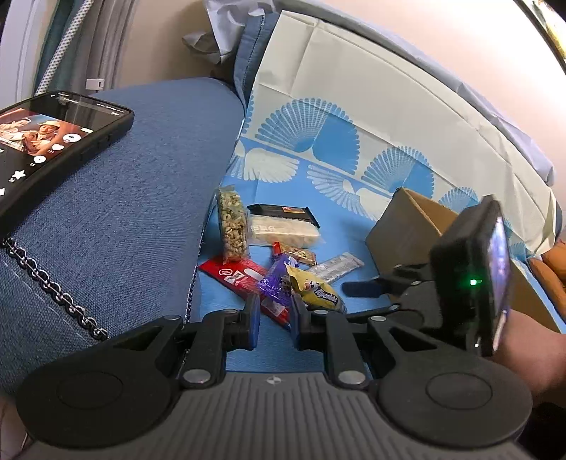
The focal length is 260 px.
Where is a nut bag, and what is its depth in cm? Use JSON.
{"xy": [232, 226], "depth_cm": 27.8}
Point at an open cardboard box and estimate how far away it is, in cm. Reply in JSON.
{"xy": [407, 230], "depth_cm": 37.9}
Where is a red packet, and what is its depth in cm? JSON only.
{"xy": [241, 278], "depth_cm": 29.7}
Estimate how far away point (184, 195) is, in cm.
16.9
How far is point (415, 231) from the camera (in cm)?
36.0
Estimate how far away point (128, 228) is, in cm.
10.7
